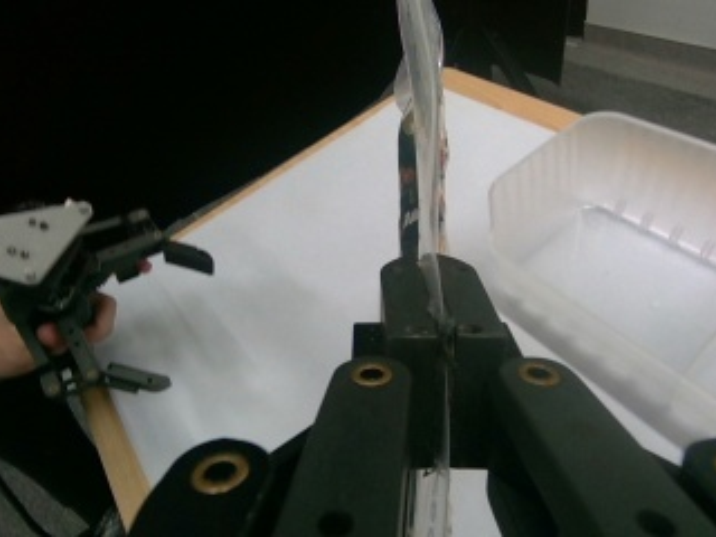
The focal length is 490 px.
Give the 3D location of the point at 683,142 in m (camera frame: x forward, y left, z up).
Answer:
(0.332, -0.231, 0.090)

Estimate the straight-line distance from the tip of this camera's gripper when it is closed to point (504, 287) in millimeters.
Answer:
307

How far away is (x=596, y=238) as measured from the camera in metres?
0.406

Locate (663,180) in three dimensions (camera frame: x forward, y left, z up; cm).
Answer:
(36.1, -23.5, 6.8)

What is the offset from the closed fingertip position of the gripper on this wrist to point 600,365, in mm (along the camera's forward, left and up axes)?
(224, -158, -63)

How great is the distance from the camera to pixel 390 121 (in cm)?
59.1

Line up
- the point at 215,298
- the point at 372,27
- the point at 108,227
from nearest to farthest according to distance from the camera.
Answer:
the point at 108,227 < the point at 215,298 < the point at 372,27

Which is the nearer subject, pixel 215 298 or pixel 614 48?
pixel 215 298

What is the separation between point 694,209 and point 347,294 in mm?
283

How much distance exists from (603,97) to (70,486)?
171.1 centimetres

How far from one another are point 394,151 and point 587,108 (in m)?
1.275

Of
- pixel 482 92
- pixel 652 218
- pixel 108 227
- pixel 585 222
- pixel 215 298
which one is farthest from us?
pixel 482 92

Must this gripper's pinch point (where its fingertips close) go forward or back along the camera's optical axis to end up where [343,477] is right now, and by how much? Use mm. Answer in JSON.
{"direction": "back", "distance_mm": 60}

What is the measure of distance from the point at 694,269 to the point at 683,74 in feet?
5.086

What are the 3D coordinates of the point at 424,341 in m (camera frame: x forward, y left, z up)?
(0.078, -0.011, -0.012)

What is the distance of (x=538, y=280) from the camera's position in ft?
1.113

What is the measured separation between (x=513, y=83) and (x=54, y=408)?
1442mm

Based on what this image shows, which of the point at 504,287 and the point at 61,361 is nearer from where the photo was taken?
the point at 61,361

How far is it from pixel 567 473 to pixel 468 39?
1.665 metres

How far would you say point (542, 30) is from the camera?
142.1cm

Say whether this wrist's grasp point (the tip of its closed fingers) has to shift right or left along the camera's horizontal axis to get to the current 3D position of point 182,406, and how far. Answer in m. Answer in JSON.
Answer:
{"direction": "left", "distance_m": 0.157}

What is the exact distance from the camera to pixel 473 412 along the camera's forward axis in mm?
77

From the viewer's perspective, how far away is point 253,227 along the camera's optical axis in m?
0.526

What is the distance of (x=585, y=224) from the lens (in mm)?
419

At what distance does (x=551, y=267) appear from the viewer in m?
0.400

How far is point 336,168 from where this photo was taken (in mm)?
559

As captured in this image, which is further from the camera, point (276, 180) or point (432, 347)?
point (276, 180)
